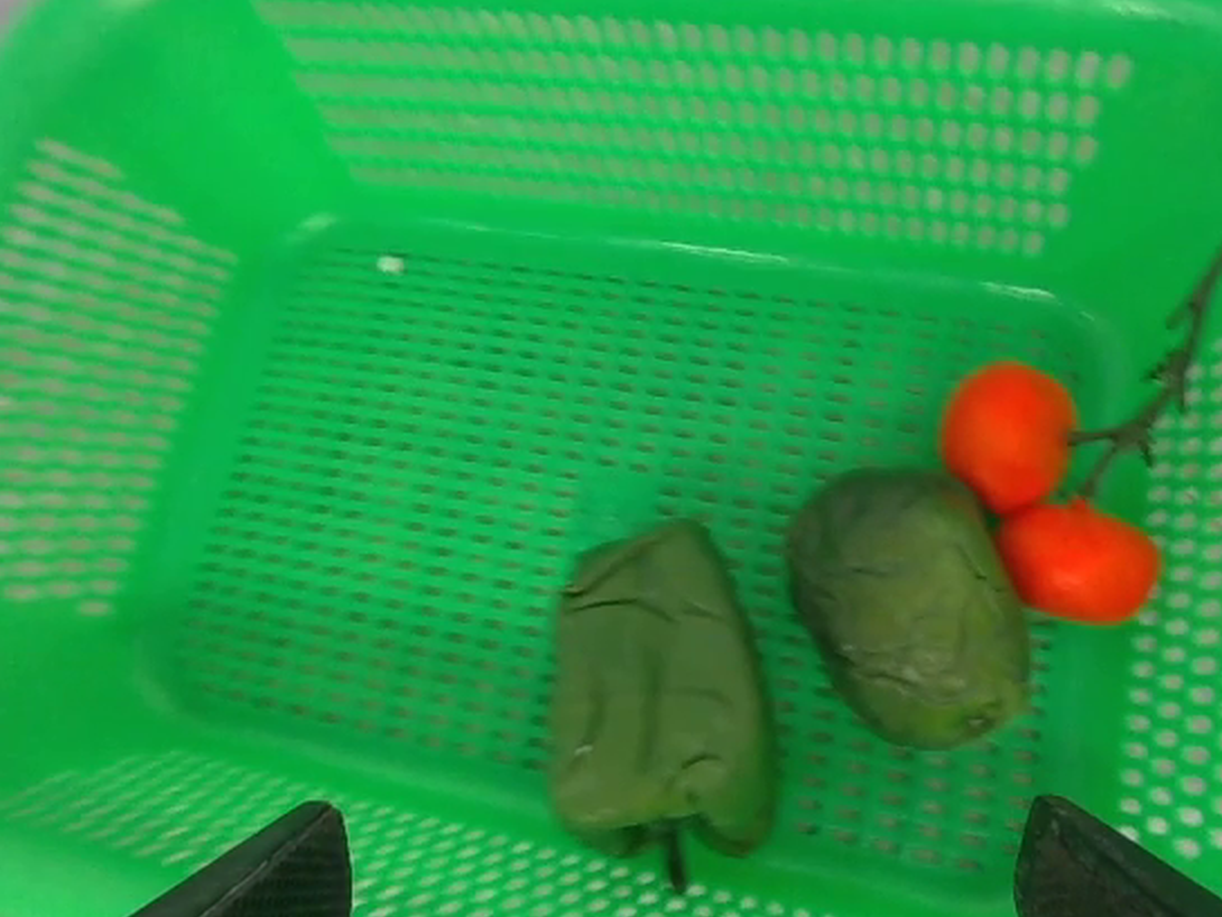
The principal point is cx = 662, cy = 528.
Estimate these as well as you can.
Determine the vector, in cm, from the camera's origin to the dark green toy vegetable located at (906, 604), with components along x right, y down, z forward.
(5.8, 1.8, 21.0)
